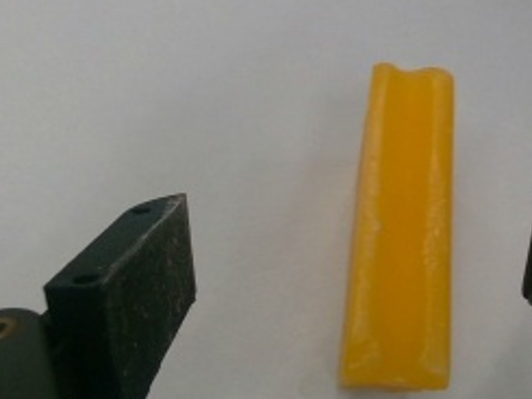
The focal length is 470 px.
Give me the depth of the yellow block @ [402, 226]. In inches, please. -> 5.6 in
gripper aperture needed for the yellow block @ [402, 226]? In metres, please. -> 0.029 m
